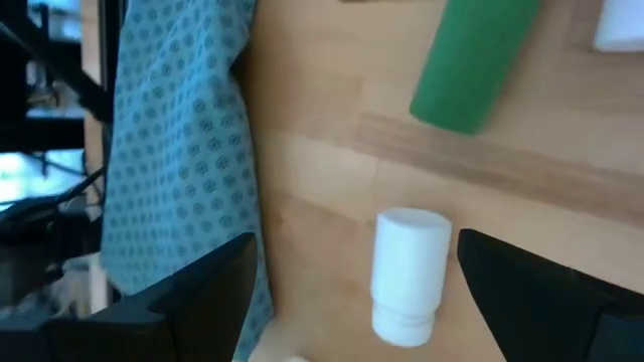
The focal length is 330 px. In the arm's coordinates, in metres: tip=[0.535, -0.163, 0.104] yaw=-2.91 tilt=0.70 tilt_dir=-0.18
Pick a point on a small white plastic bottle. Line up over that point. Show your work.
Small white plastic bottle: at (409, 272)
Spot straight below the gripper: (444, 206)
Offset right in the image ≈ -0.006 m
Offset up in the image ≈ -0.028 m
Image right, in the arm's axes = (cos(yaw), sin(yaw)) = (cos(-2.91), sin(-2.91)) = (-0.973, -0.230)
Image up, in the arm's axes = (-sin(yaw), cos(yaw)) = (0.230, -0.973)
Move = offset right * image right + offset up * image up = -0.006 * (-0.973, -0.230) + (-0.028) * (0.230, -0.973) = (-0.001, 0.029) m
Target = tip + move = (0.535, -0.163) + (-0.001, 0.029) = (0.534, -0.134) m
Distance to move = sqrt((-0.001)^2 + 0.029^2) = 0.029 m
Lined up before moving (within 0.02 m)? 0.029 >= 0.02, so no
